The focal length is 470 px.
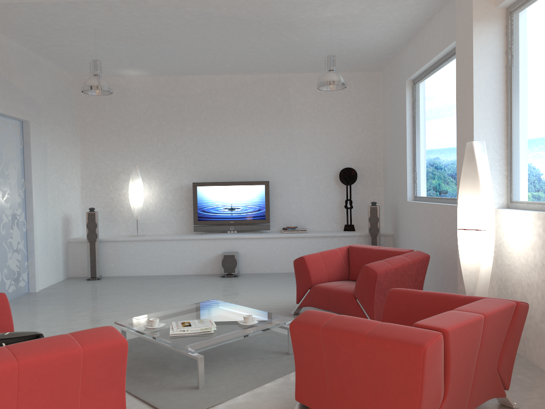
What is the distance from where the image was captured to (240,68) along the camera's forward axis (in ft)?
26.5

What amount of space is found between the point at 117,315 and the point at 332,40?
462 cm

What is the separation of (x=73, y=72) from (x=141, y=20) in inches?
118

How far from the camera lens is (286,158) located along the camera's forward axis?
8.57m

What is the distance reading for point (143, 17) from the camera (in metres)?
5.65

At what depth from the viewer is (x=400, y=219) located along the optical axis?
7.51 m

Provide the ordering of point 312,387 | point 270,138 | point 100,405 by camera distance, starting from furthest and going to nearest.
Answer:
point 270,138
point 312,387
point 100,405

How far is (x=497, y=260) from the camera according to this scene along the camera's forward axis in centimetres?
431

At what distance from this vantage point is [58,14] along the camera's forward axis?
5473 millimetres

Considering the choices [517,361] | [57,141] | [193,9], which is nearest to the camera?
[517,361]

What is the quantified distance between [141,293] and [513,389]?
4839 millimetres

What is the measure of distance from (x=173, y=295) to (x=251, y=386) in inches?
129

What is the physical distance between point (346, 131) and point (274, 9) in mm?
3490

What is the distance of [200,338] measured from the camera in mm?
3591

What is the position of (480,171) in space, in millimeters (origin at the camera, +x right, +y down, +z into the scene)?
(1697, -271, 3844)

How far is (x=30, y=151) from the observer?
22.3ft

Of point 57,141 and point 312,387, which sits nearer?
point 312,387

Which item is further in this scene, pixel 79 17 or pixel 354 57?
pixel 354 57

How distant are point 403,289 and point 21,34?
18.9 ft

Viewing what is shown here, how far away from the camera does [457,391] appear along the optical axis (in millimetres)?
2448

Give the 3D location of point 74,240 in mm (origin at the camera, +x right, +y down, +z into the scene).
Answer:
(-3341, 614, 7953)

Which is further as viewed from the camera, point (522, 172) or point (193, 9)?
point (193, 9)

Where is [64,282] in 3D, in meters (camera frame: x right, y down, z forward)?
(-3.34, 1.25, 7.55)
